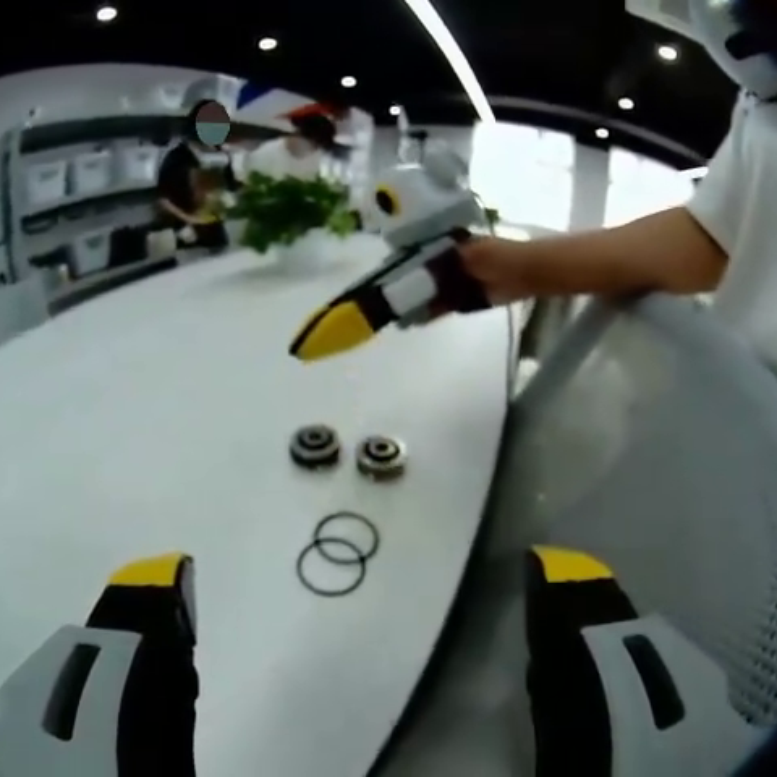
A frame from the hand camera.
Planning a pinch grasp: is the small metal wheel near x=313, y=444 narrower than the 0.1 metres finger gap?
yep

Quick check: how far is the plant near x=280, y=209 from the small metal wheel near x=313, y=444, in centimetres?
72.3

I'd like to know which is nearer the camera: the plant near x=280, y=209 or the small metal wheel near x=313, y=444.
small metal wheel

